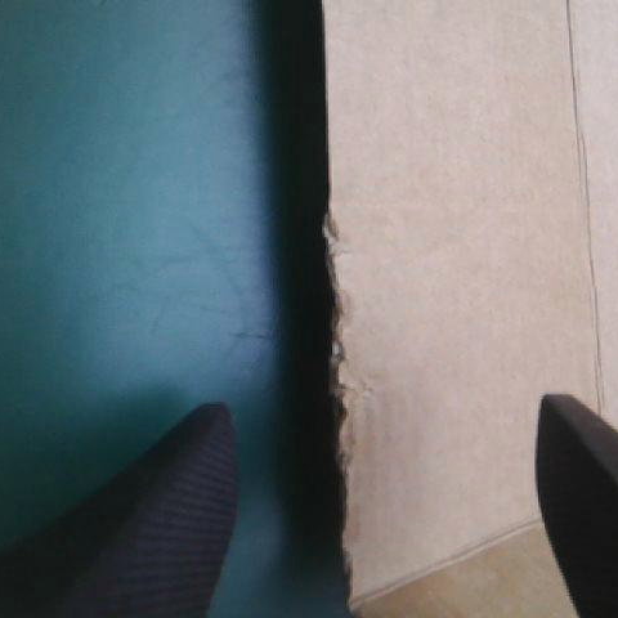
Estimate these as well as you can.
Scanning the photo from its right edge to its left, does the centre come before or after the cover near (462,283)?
after
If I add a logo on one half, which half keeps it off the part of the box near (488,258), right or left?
left
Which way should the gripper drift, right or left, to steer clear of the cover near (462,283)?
left
